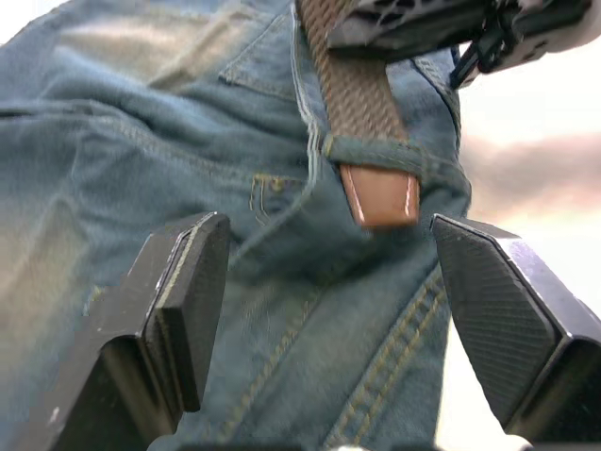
(1) How far from pixel (232, 403) is pixel (422, 407)?
A. 249 millimeters
B. 80 millimeters
C. 142 millimeters
Solution: B
(2) How far from pixel (307, 201) is pixel (491, 274)?
A. 193 millimeters
B. 95 millimeters
Solution: B
(3) How far from pixel (17, 261) is pixel (551, 31)?
A. 290 millimeters
B. 617 millimeters
Solution: A
(4) How far from the camera would you say pixel (232, 403) is?
A. 80 millimeters
B. 159 millimeters
Solution: B
(5) Depth check: which is nearer the camera, pixel (422, 407) or pixel (491, 274)?
A. pixel (422, 407)
B. pixel (491, 274)
Solution: B
